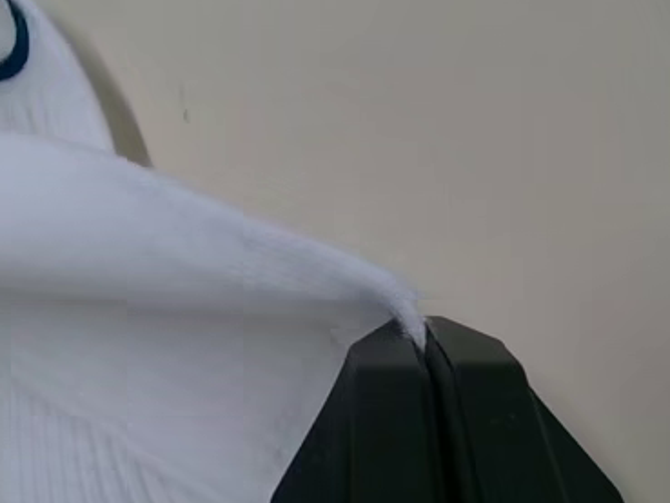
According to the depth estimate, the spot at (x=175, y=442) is 5 inches from the camera.
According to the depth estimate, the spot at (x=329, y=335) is 5 inches from the camera.
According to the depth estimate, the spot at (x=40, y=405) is 5 inches from the camera.
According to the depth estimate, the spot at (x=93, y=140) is 6 inches from the camera.
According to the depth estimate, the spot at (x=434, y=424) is 3 inches from the camera.
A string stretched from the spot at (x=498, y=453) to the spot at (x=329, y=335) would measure 2 inches.
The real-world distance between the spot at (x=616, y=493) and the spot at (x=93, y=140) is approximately 5 inches.
